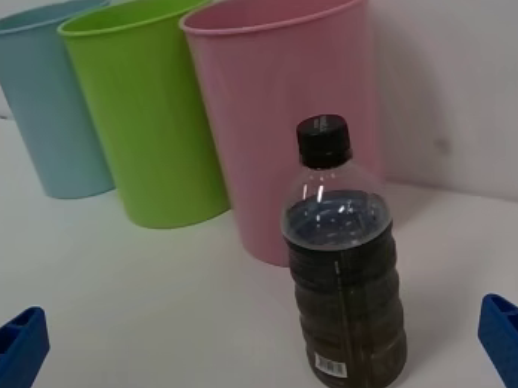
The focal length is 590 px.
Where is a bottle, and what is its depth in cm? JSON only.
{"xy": [344, 260], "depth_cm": 33.7}
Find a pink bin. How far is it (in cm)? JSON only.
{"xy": [283, 106], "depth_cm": 44.7}
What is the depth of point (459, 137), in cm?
55.4
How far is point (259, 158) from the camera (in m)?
0.476
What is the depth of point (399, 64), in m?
0.559
